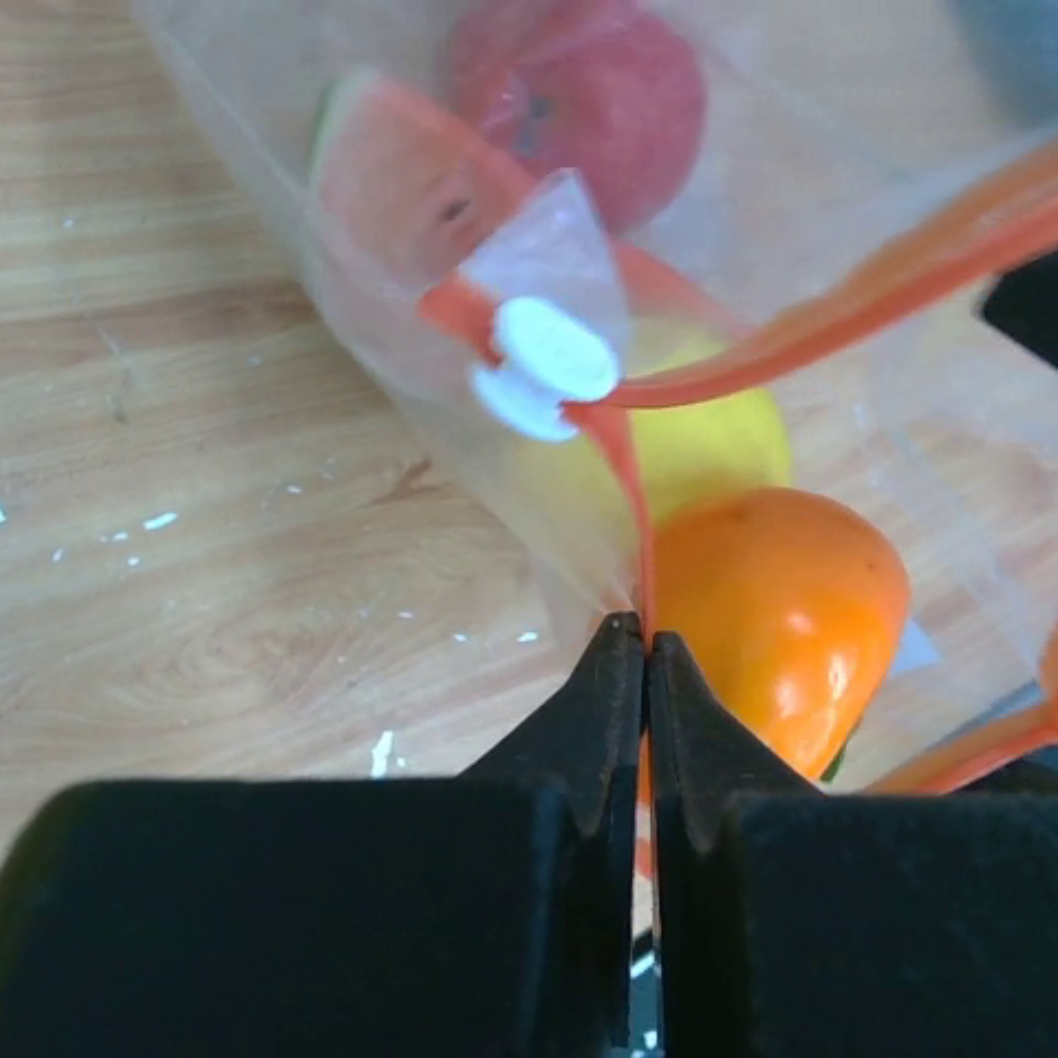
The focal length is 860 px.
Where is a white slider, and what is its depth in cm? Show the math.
Location: (558, 362)
Edge pixels: (493, 341), (590, 402)
Size in pixels = √((590 - 493)² + (402 - 341)²) = 115 px
Real size ≈ 1.6 cm
Distance = focal length × real size / size in pixels = 860 × 1.6 / 115 = 12.0 cm
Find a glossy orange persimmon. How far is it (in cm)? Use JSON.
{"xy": [783, 594], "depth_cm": 17.4}
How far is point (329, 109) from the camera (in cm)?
25.7
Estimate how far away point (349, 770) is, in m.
0.28
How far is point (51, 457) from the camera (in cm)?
23.1
